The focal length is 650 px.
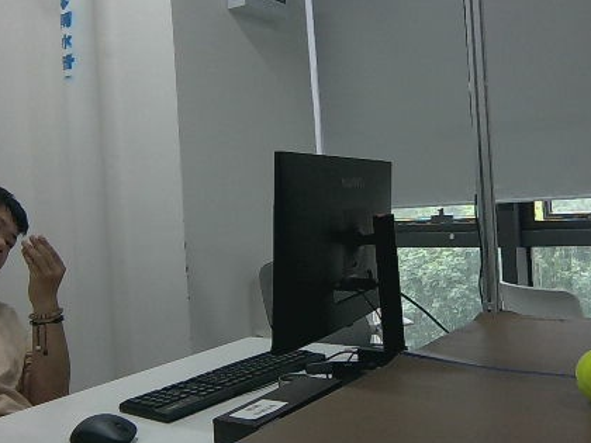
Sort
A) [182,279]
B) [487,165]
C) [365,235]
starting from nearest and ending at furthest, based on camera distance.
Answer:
[365,235]
[487,165]
[182,279]

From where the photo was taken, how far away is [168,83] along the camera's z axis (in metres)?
2.348

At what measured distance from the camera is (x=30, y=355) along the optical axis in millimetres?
1546

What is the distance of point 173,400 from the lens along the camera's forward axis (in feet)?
4.031

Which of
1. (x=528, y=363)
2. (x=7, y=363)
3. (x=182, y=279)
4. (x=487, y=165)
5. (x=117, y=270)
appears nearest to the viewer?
(x=528, y=363)

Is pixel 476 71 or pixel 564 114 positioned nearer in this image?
pixel 476 71

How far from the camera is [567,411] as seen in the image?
76.4 cm

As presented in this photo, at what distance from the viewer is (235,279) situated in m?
2.559

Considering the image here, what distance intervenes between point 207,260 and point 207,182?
29.0cm

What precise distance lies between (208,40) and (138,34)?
0.826 ft

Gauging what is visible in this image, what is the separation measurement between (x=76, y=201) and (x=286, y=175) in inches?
64.86

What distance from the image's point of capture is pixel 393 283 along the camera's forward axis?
3.939ft

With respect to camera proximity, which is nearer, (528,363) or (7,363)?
(528,363)

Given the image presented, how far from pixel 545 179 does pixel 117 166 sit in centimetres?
163.2

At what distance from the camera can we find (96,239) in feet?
8.163

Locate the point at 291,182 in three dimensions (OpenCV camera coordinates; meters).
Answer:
(-0.005, -0.062, 1.027)

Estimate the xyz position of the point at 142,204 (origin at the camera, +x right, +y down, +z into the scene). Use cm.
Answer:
(-55.6, -6.3, 245.0)

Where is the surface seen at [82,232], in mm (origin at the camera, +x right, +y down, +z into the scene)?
(-776, 40, 2473)

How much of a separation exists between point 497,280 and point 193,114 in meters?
1.407

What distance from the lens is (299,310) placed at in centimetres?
106.1

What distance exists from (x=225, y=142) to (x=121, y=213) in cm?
46.7

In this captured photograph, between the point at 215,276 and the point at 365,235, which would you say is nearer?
the point at 365,235

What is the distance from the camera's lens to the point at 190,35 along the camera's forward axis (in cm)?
240.4
